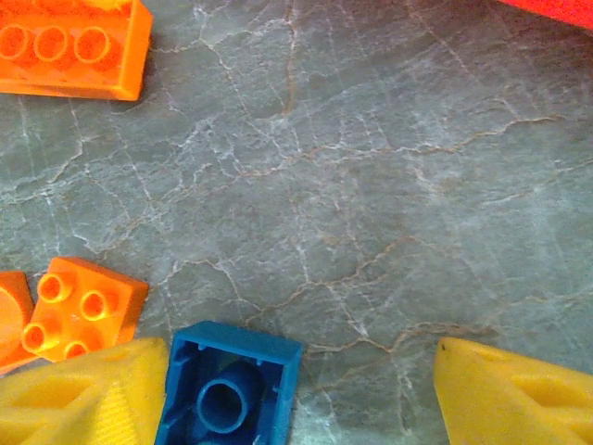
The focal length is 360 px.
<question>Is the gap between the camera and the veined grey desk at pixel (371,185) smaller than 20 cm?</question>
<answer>yes</answer>
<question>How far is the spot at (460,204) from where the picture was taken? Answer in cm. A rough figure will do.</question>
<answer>11</answer>
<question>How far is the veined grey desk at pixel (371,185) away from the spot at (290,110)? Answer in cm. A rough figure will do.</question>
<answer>4</answer>
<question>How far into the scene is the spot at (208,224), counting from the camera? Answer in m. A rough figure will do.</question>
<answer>0.12</answer>
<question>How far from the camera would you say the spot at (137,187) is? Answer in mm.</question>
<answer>126</answer>
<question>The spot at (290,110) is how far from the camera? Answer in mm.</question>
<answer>119</answer>
